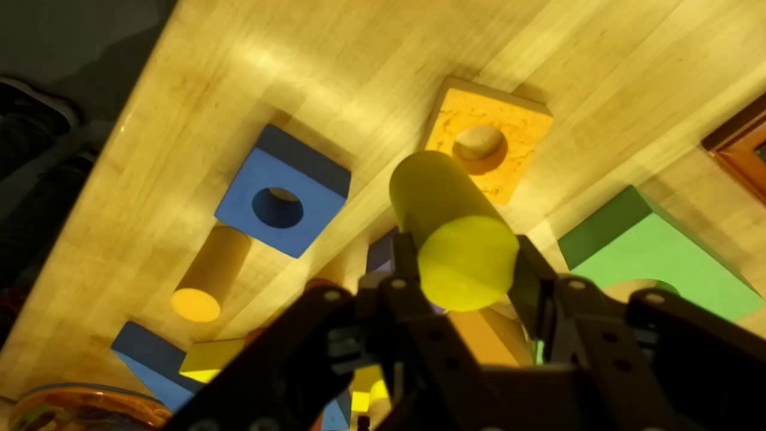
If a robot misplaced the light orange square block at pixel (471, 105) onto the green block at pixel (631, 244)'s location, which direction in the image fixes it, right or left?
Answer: left
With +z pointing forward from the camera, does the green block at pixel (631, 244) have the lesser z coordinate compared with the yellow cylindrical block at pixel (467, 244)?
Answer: no
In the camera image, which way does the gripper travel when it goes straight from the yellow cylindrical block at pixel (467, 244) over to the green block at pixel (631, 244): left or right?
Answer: right
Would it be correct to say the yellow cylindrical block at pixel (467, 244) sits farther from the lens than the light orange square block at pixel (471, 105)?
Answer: no
